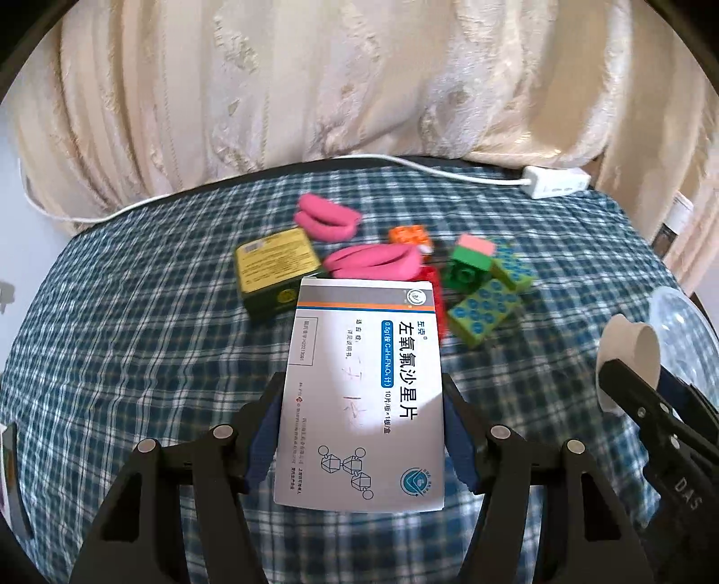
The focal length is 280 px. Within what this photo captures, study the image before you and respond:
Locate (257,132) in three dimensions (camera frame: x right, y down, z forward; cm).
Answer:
(-15.7, -26.1, 34.0)

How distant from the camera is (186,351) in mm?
186

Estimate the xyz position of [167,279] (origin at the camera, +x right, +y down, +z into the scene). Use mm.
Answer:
(-205, -27, 243)

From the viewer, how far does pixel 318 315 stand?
117 millimetres

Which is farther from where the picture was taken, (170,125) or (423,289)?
(170,125)

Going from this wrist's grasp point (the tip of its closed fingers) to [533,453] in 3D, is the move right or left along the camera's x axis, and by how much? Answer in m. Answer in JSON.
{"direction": "right", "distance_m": 0.054}

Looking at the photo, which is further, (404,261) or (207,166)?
(207,166)

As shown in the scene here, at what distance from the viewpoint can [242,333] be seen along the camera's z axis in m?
0.196

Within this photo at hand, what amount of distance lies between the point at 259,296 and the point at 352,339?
0.332 ft

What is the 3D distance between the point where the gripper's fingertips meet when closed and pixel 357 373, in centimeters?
2.8

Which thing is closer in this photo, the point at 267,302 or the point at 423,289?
the point at 423,289

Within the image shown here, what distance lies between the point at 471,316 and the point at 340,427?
0.130 meters

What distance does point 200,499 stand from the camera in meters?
0.045

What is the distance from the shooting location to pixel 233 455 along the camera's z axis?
0.065 meters

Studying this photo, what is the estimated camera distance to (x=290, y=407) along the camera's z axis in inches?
3.77

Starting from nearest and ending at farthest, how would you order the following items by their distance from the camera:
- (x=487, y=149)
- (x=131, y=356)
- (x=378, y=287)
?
1. (x=378, y=287)
2. (x=131, y=356)
3. (x=487, y=149)

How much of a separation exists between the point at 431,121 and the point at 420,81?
68mm

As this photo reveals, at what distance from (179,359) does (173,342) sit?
0.021 m

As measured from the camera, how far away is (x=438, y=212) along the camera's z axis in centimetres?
29.5

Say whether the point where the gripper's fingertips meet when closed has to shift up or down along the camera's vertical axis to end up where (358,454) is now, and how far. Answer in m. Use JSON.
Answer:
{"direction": "down", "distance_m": 0.018}

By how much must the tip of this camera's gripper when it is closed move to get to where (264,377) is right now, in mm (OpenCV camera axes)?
(-64, 14, 42)

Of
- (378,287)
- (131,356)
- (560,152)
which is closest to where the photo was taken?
(378,287)

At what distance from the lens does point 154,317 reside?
20.9 centimetres

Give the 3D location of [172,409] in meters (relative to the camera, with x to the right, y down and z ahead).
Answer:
(-0.135, 0.075, 0.154)

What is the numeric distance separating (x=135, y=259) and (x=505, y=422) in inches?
16.87

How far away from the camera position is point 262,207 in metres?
0.313
